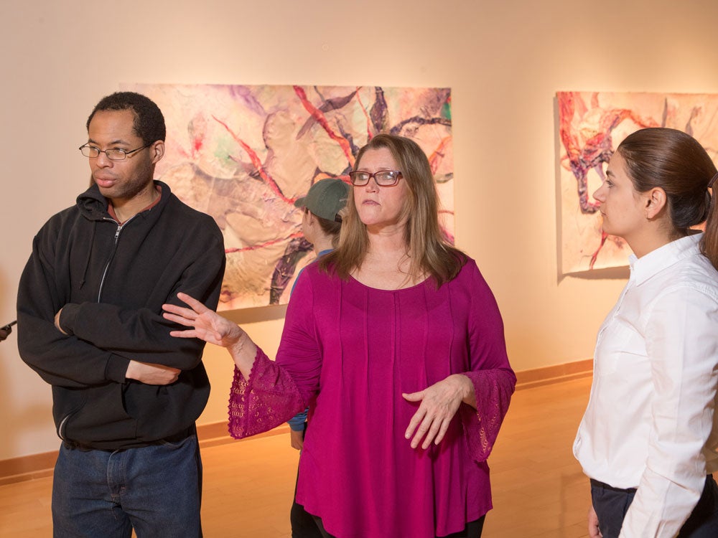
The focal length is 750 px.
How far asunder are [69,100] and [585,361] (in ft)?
16.5

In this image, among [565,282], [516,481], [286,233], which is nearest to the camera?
[516,481]

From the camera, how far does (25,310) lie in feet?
7.23

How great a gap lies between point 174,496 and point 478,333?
3.30ft

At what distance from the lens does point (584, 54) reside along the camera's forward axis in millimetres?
6855

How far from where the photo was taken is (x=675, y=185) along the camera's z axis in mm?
1806

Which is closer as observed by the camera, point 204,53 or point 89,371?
point 89,371

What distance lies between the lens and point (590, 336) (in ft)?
23.3

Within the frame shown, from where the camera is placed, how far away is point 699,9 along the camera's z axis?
296 inches

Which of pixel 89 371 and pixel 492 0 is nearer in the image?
pixel 89 371

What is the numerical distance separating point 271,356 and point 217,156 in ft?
4.93

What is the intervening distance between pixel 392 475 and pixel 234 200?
3.46 meters

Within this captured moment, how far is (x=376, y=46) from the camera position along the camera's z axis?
18.9ft

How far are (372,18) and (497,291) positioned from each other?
251cm

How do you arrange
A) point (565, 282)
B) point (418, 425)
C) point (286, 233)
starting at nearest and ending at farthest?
point (418, 425) < point (286, 233) < point (565, 282)

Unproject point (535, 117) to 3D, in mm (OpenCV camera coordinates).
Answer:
(1561, -1345, 6602)

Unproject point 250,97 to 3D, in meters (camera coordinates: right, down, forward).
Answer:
(-0.76, -1.21, 5.23)

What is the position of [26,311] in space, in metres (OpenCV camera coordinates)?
(-0.98, 0.13, 2.20)

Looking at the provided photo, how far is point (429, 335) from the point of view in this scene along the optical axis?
6.74ft

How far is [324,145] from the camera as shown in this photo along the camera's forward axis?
217 inches

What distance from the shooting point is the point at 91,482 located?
212 cm

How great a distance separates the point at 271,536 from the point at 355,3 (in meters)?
3.86

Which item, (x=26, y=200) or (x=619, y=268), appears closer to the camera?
(x=26, y=200)
